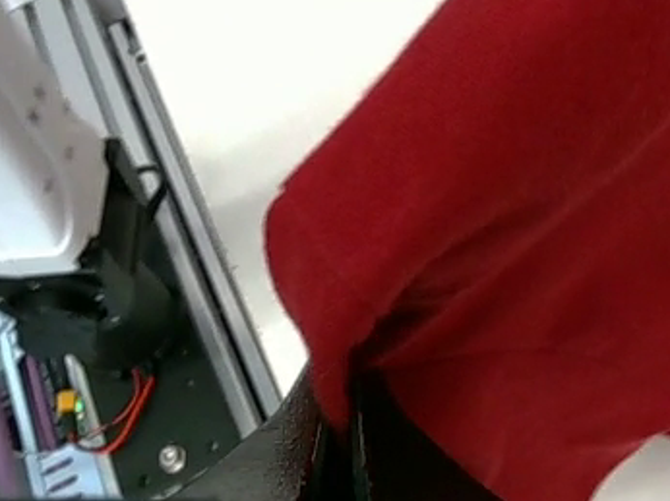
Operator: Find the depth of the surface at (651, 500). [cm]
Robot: about 34.7 centimeters
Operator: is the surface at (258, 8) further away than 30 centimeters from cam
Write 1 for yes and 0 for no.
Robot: 1
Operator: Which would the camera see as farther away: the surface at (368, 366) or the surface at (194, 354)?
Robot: the surface at (194, 354)
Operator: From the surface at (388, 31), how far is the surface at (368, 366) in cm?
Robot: about 42.1 centimeters
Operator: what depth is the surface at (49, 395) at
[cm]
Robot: about 45.2 centimeters
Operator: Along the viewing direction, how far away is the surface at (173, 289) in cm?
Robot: about 44.7 centimeters
